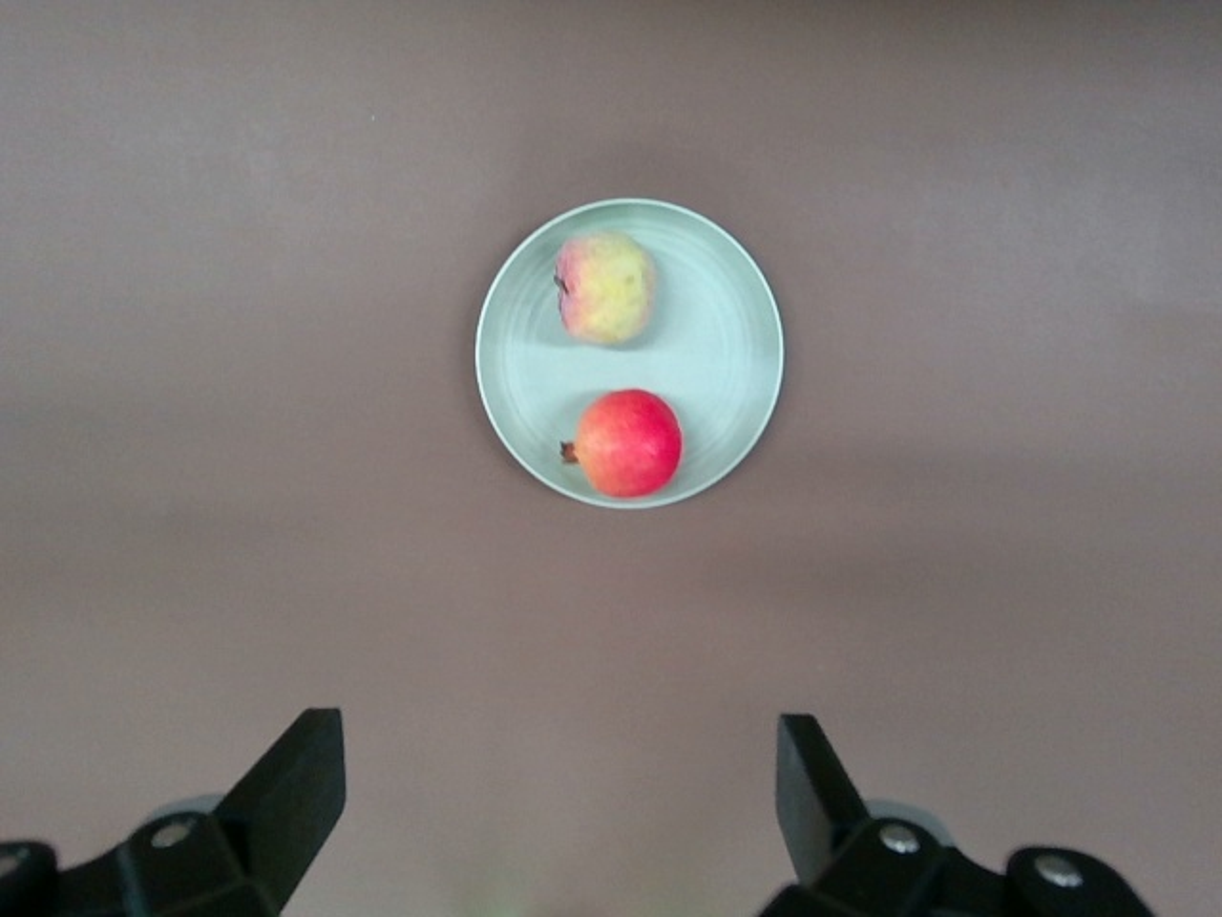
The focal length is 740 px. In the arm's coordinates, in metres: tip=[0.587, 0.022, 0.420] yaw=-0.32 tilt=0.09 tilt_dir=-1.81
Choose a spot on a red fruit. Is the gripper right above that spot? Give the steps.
Red fruit: at (625, 447)
Spot straight below the gripper: (591, 436)
Gap right in the image: about 0.023 m
Gap up in the image: about -0.007 m
Image right, in the arm's axes = (cos(yaw), sin(yaw)) = (cos(-0.32), sin(-0.32)) = (0.949, -0.315)
Image up, in the arm's axes = (-sin(yaw), cos(yaw)) = (0.315, 0.949)
Move = gap right * image right + gap up * image up = 0.023 * (0.949, -0.315) + (-0.007) * (0.315, 0.949) = (0.020, -0.014) m
Target = tip + move = (0.587, 0.022) + (0.020, -0.014) = (0.607, 0.008) m
Distance to move = sqrt(0.020^2 + (-0.014)^2) = 0.024 m
Lined up (within 0.02 m)? 0.024 >= 0.02, so no
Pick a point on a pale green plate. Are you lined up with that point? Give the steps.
Pale green plate: at (711, 352)
Spot straight below the gripper: (591, 436)
Gap right in the image: about 0.091 m
Gap up in the image: about 0.055 m
Image right, in the arm's axes = (cos(yaw), sin(yaw)) = (cos(-0.32), sin(-0.32)) = (0.949, -0.315)
Image up, in the arm's axes = (-sin(yaw), cos(yaw)) = (0.315, 0.949)
Move = gap right * image right + gap up * image up = 0.091 * (0.949, -0.315) + 0.055 * (0.315, 0.949) = (0.104, 0.024) m
Target = tip + move = (0.587, 0.022) + (0.104, 0.024) = (0.691, 0.046) m
Distance to move = sqrt(0.104^2 + 0.024^2) = 0.107 m
Lined up (within 0.02 m)? 0.107 >= 0.02, so no
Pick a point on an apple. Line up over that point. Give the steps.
Apple: at (604, 268)
Spot straight below the gripper: (591, 436)
Gap right in the image: about 0.010 m
Gap up in the image: about 0.115 m
Image right, in the arm's axes = (cos(yaw), sin(yaw)) = (cos(-0.32), sin(-0.32)) = (0.949, -0.315)
Image up, in the arm's axes = (-sin(yaw), cos(yaw)) = (0.315, 0.949)
Move = gap right * image right + gap up * image up = 0.010 * (0.949, -0.315) + 0.115 * (0.315, 0.949) = (0.046, 0.106) m
Target = tip + move = (0.587, 0.022) + (0.046, 0.106) = (0.633, 0.128) m
Distance to move = sqrt(0.046^2 + 0.106^2) = 0.116 m
Lined up already (within 0.02 m)? 0.116 >= 0.02, so no
